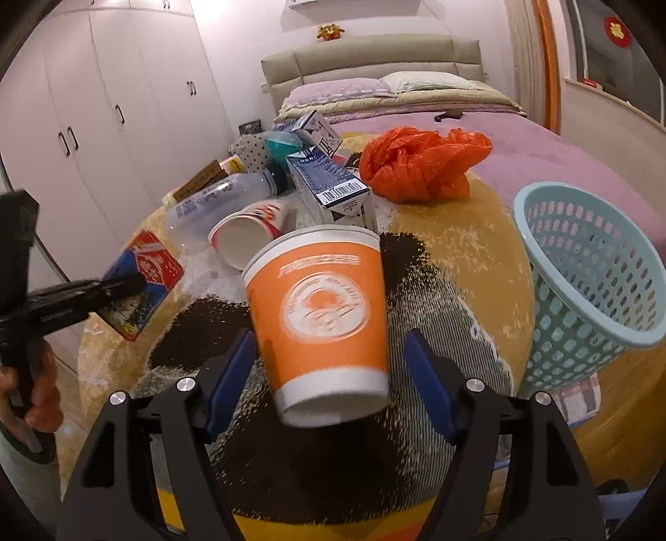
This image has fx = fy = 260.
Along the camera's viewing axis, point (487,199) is 9 inches out.
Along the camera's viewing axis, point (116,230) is 34 inches out.
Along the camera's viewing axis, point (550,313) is 7 inches out.
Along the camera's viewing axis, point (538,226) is 11 inches out.
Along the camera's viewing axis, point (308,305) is 4 inches out.
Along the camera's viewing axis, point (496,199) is 9 inches out.
